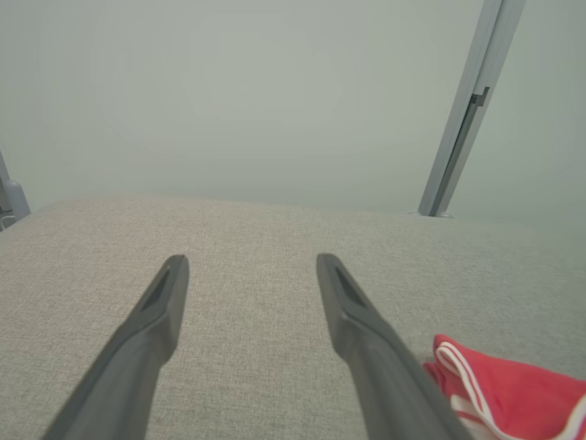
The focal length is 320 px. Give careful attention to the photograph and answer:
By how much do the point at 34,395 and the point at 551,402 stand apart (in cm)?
28.8

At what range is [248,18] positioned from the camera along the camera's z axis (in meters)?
0.581

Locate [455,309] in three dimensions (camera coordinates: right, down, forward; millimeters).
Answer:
(129, 72, 262)

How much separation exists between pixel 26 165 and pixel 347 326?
0.889 meters

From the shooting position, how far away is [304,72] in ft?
2.043

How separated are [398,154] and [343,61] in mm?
213

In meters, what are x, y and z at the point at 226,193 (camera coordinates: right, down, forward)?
(-0.151, -0.059, 0.722)

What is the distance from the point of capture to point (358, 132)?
67.3 cm

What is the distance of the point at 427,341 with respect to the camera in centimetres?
23.0

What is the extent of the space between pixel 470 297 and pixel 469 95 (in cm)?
51.7

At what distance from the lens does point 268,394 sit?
0.184 metres

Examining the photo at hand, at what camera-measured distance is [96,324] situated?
0.215 meters

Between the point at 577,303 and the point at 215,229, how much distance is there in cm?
34.6

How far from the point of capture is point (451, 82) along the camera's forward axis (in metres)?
0.639

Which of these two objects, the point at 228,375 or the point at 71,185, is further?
the point at 71,185

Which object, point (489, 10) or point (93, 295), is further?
point (489, 10)

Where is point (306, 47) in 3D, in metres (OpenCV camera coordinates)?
(0.024, -0.312, 0.605)

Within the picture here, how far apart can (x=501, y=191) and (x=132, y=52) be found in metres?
0.810

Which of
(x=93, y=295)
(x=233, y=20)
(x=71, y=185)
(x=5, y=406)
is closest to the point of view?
(x=5, y=406)

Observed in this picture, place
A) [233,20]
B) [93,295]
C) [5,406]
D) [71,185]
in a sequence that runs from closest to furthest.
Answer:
[5,406] → [93,295] → [233,20] → [71,185]

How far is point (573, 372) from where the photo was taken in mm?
221

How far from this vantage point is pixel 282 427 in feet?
0.554
